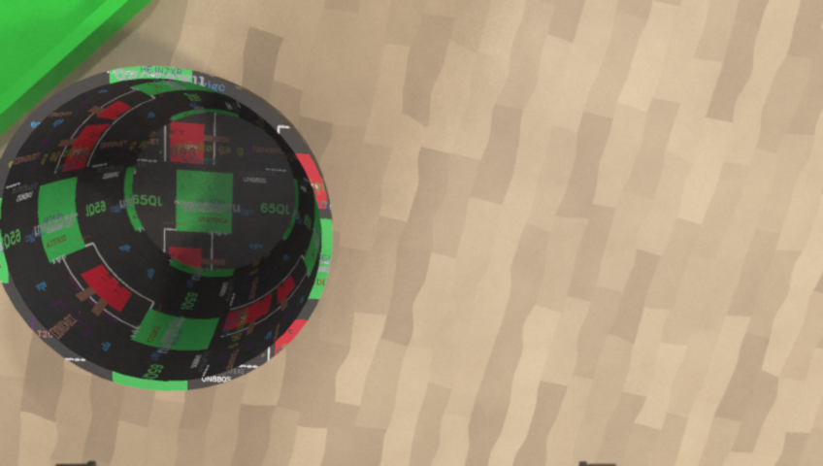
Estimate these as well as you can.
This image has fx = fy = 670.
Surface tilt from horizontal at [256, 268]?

Approx. 71 deg.

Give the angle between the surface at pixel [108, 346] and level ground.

Approx. 87 deg.

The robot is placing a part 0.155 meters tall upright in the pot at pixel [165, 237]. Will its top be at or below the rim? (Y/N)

N.

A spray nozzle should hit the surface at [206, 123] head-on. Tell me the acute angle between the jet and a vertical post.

Approx. 0 deg.

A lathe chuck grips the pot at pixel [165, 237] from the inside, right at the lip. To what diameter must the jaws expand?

Approx. 0.105 meters.

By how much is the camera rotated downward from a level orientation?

Approx. 76 deg.

